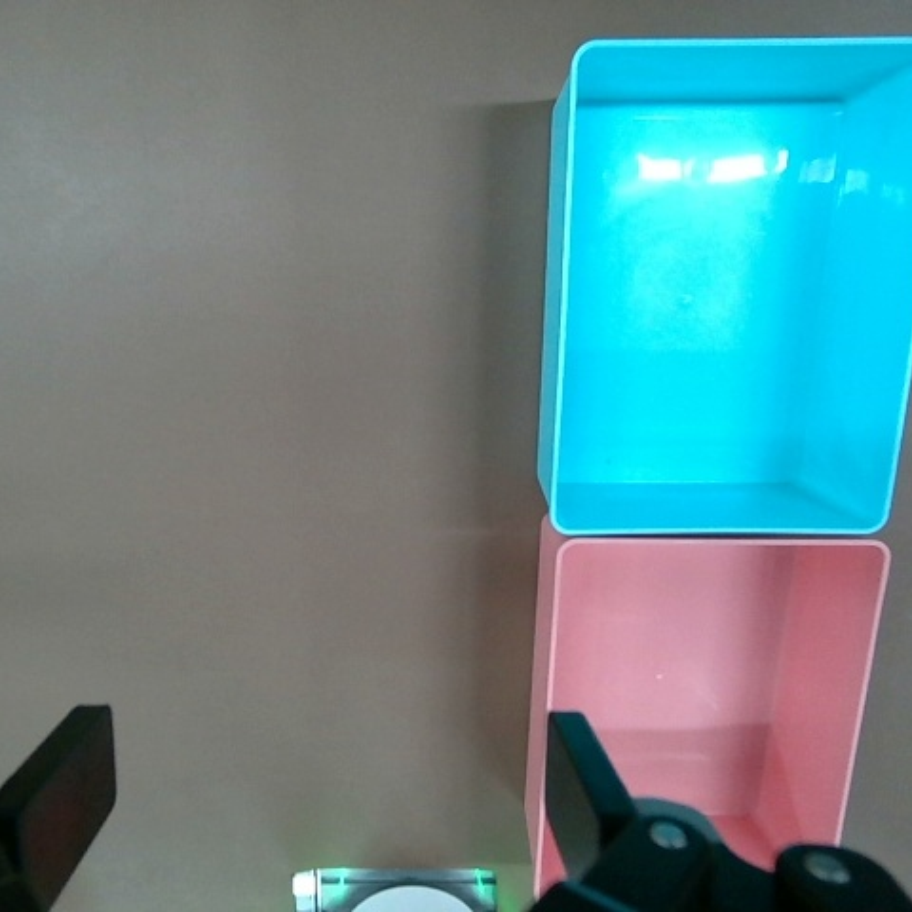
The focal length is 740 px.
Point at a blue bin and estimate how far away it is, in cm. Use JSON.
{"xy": [745, 189], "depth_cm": 55.9}
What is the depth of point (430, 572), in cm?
63.7
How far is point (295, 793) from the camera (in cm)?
69.2
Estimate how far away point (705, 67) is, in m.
0.47
